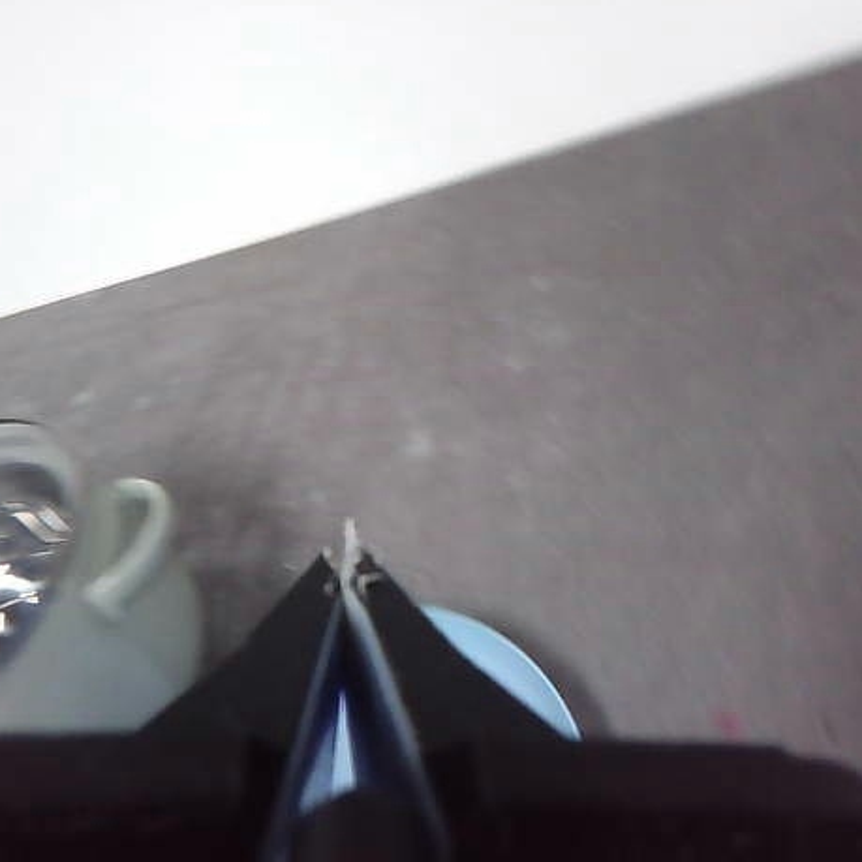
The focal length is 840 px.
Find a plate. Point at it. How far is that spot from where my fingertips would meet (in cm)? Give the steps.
Where the fingertips would meet: pixel (345, 572), depth ~ 13.4 cm
Plate: pixel (528, 682), depth ~ 37.2 cm
Forward = object depth - fingertip depth = 37.2 - 13.4 = 23.8 cm
Right of the fingertips ~ 8.0 cm
Down from the fingertips ~ 9.4 cm
Distance = sqrt(forward**2 + right**2 + down**2) = sqrt(23.8**2 + 8.0**2 + 9.4**2) = 26.8 cm
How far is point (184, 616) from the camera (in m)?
0.446
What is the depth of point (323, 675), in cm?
9.8
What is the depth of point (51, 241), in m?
0.919
